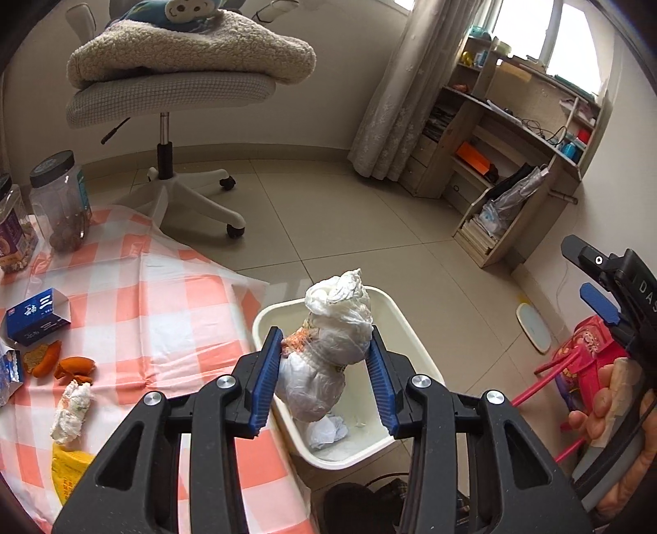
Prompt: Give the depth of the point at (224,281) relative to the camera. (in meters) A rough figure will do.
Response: Roughly 0.35 meters

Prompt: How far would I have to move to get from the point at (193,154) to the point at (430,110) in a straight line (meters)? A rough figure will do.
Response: Roughly 1.27 meters

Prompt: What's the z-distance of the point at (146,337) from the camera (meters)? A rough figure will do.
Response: Roughly 0.25 meters

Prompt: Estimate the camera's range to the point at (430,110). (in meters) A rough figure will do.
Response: Roughly 1.09 meters

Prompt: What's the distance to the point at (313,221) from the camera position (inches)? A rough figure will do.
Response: Roughly 38 inches

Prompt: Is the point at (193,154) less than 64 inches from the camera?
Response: Yes

